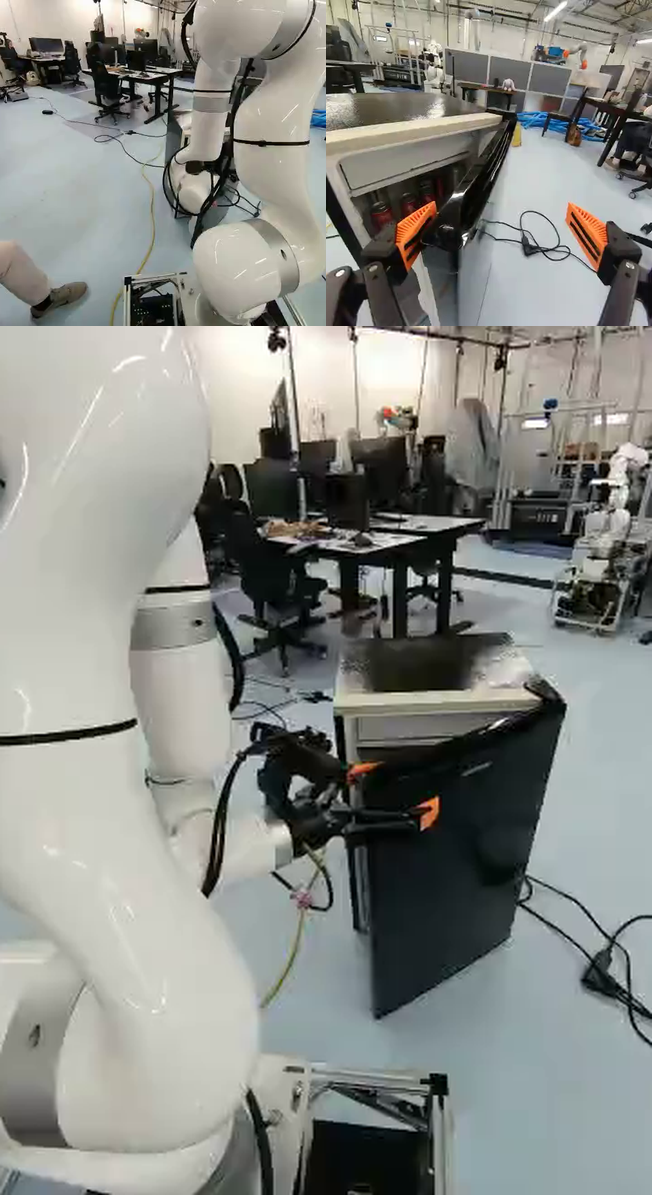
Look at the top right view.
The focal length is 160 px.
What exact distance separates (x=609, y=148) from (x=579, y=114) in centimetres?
106.1

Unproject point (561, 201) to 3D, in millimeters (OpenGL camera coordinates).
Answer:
(660, -354, -1402)

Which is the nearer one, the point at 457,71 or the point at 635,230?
the point at 635,230

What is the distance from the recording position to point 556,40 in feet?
22.878

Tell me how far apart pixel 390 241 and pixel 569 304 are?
1.003m

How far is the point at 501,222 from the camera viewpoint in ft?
3.760

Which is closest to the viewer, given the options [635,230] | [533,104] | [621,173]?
[635,230]

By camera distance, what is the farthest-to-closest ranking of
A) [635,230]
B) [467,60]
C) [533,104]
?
1. [533,104]
2. [467,60]
3. [635,230]

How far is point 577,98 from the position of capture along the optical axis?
11.661 ft

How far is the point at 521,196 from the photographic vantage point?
142.4 cm

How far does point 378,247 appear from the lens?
11.5cm

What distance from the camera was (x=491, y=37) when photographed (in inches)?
273.92

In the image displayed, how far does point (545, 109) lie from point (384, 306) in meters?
4.067

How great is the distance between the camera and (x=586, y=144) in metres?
2.862

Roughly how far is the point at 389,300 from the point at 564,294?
100.9cm

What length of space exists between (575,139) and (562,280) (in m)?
2.369

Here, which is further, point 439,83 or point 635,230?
point 439,83

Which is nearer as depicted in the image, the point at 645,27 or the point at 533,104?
the point at 533,104

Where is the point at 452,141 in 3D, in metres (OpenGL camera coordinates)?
(-0.111, 0.066, -0.518)

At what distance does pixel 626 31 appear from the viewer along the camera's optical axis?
6.452 meters

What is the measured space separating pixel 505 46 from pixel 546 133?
19.268 ft

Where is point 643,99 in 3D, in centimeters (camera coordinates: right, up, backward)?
(175.4, 72.0, -171.1)

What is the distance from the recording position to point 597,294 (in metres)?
0.773
